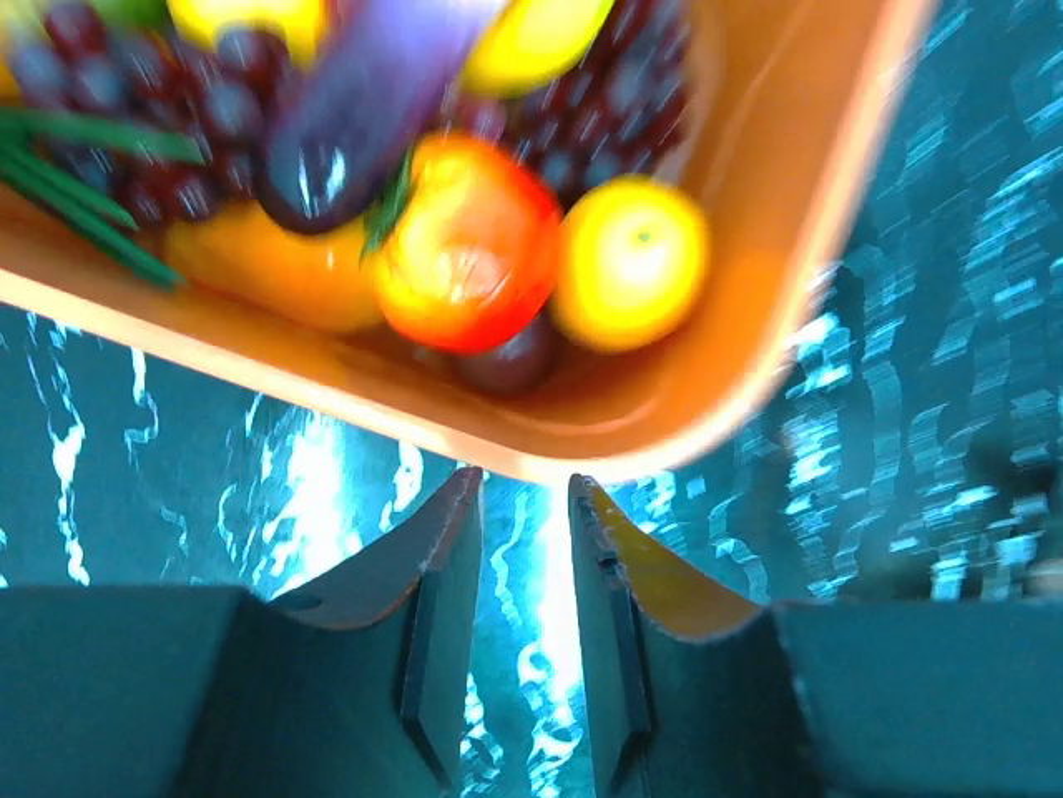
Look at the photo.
| range the red-orange tomato-like fruit at pixel [467, 265] to the yellow fruit at pixel [636, 233] | 6.6 centimeters. |
| the yellow fruit at pixel [636, 233] grip opening | 5.6 centimeters. |
| gripper opening for the red-orange tomato-like fruit at pixel [467, 265] | 6.2 centimeters. |
